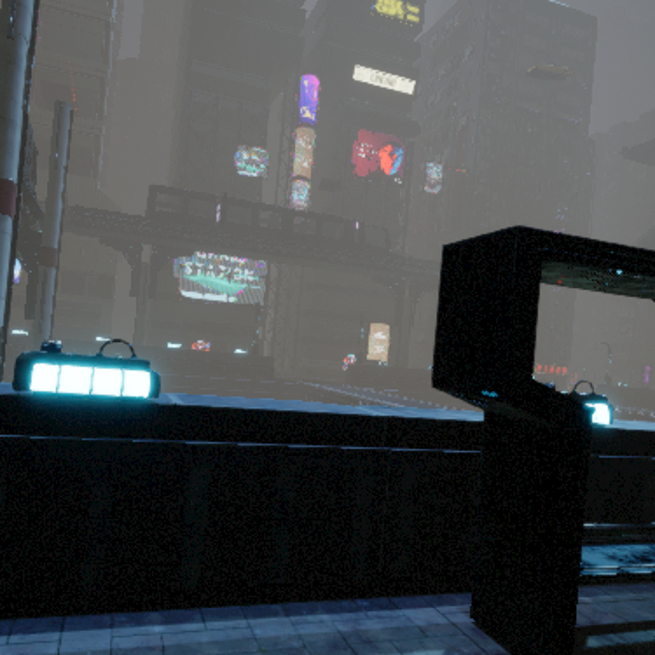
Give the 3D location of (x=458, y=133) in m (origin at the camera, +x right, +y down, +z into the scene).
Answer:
(16.28, -24.24, 72.23)

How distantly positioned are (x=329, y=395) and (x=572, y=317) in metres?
44.7

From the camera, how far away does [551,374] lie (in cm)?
7414

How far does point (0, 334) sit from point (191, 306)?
3936 centimetres

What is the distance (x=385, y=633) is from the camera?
17.6 ft

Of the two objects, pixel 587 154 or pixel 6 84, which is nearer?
pixel 6 84

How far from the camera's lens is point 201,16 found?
2265 inches

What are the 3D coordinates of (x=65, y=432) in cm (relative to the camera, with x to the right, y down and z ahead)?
(-249, 100, 514)

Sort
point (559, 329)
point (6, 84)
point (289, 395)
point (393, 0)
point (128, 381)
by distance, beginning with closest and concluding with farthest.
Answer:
point (128, 381) → point (6, 84) → point (289, 395) → point (393, 0) → point (559, 329)

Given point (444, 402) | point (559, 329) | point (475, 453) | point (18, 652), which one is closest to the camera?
point (18, 652)

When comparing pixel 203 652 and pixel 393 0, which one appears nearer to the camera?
pixel 203 652

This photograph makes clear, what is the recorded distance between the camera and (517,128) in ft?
232

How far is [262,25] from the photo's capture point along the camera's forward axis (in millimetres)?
61287

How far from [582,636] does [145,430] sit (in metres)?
4.91

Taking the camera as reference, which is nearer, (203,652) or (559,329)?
(203,652)

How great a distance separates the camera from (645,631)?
605cm

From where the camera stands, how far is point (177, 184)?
60.1 metres

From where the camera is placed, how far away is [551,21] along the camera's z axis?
248 ft

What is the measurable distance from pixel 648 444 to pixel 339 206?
5591 cm

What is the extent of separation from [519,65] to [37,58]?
56221 millimetres

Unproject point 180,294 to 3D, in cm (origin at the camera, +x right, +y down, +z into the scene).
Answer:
(-1494, -328, 5592)

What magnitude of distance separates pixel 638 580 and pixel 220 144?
5835cm

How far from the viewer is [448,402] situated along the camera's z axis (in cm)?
5515
